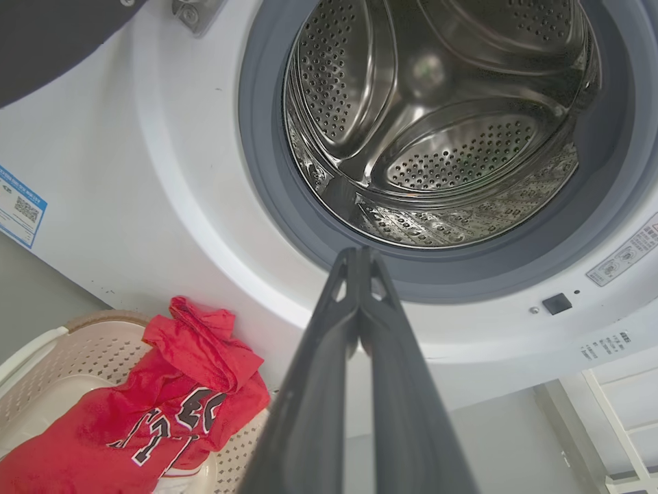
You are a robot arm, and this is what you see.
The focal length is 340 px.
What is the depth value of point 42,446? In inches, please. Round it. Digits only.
13
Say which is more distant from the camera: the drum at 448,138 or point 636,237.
drum at 448,138
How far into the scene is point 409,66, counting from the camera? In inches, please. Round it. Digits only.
23
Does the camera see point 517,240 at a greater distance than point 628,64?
yep
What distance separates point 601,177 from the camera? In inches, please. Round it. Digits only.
11
